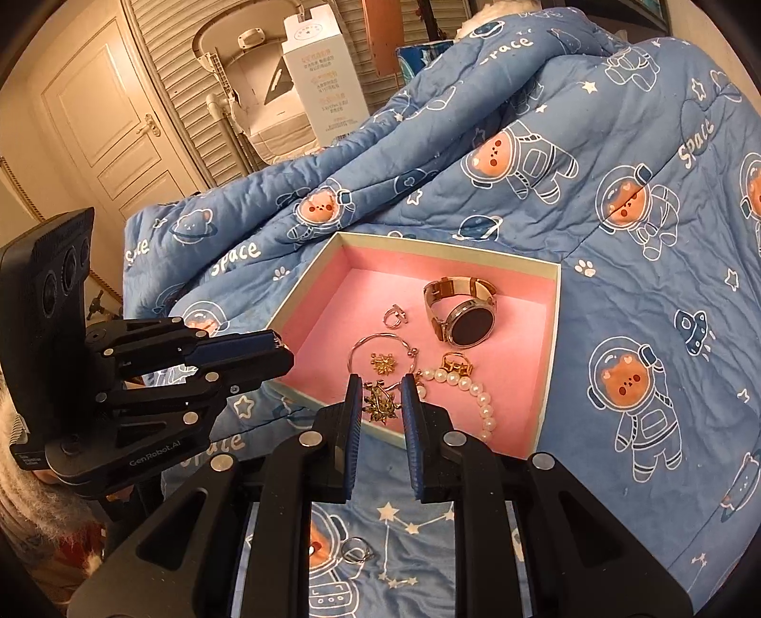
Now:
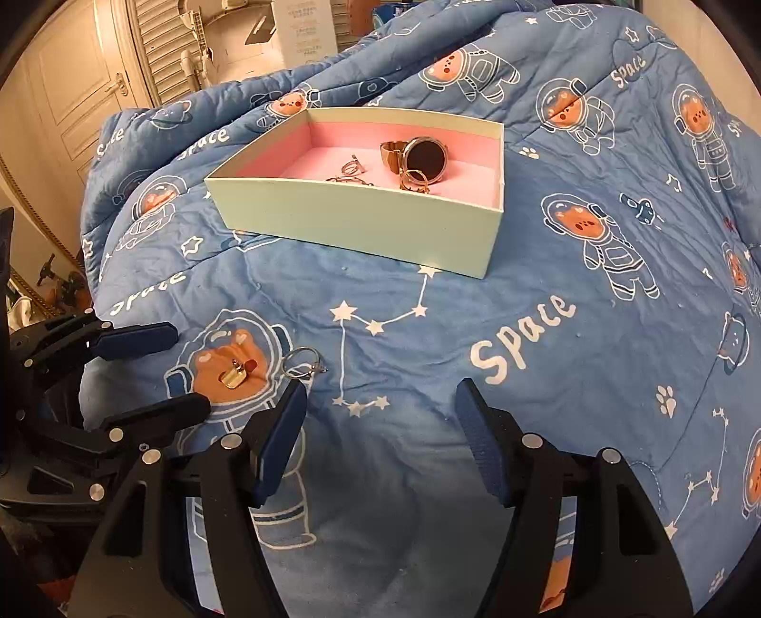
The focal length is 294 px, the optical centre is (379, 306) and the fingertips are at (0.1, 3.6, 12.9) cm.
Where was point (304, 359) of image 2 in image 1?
[357, 545]
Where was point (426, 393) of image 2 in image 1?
[446, 575]
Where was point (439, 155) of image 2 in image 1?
[487, 318]
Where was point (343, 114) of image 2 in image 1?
[380, 242]
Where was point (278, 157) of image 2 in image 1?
[315, 297]
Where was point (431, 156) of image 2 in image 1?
[478, 322]
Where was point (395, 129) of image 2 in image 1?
[439, 265]
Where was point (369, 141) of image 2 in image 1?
[411, 271]
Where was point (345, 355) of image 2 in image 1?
[388, 548]
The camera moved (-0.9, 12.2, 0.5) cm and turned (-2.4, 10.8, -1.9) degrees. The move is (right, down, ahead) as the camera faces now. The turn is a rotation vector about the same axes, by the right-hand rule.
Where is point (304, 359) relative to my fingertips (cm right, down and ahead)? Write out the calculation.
In image 1: (357, 545)
Lens distortion: too large to triangulate
Estimated depth ≈ 13.8 cm
Right of the camera ≈ -3.7 cm
Down from the camera ≈ 2.6 cm
Offset = (right, down, depth) - fingertips = (-3.7, 2.6, 13.8) - (0.1, 3.6, 12.9) = (-3.8, -1.0, 0.9) cm
Would the fingertips close on that exact spot? maybe
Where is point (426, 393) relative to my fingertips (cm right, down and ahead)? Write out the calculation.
In image 1: (446, 575)
Lens distortion: too large to triangulate
Estimated depth ≈ 12.4 cm
Right of the camera ≈ 2.1 cm
Down from the camera ≈ 3.8 cm
Offset = (right, down, depth) - fingertips = (2.1, 3.8, 12.4) - (0.1, 3.6, 12.9) = (2.0, 0.2, -0.5) cm
Would the fingertips close on that exact spot? yes
